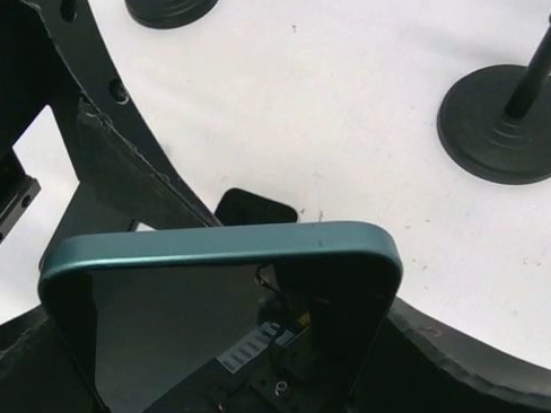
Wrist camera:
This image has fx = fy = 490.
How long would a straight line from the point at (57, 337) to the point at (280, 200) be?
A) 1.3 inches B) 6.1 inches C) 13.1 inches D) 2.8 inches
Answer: C) 13.1 inches
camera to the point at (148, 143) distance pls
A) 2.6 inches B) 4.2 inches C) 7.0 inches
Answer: C) 7.0 inches
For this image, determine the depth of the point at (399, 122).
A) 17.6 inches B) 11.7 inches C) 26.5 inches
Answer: A) 17.6 inches
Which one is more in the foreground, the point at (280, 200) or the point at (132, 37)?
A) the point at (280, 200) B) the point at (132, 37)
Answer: A) the point at (280, 200)
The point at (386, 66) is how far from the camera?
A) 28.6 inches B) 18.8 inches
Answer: B) 18.8 inches
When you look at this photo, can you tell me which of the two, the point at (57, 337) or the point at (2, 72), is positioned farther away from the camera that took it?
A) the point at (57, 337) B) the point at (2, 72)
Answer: B) the point at (2, 72)
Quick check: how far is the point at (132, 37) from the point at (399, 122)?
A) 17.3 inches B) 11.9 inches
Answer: B) 11.9 inches
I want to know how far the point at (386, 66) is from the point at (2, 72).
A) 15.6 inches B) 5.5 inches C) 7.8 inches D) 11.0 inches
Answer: A) 15.6 inches
